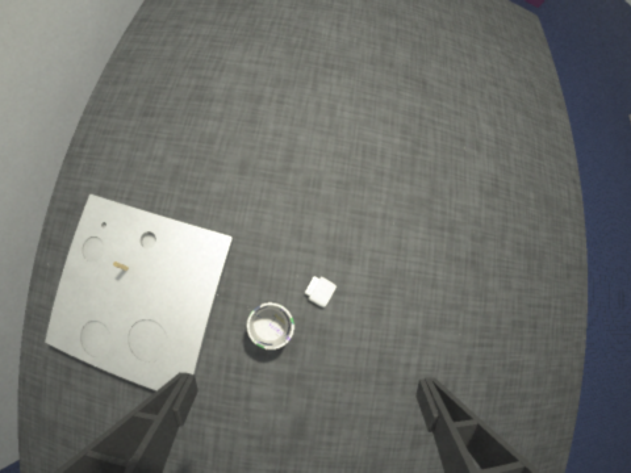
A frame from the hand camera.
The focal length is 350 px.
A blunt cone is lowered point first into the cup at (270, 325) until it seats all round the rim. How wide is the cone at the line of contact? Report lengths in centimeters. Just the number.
4.3
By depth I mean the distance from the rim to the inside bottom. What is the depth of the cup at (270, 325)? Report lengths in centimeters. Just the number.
4.0
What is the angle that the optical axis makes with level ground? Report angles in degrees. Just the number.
74
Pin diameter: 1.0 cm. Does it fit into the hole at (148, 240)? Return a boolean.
true
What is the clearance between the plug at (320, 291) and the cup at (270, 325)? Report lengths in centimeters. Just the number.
3.3
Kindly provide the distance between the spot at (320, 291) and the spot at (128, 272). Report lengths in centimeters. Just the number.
21.9
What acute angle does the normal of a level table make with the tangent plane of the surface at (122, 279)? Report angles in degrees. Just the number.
90
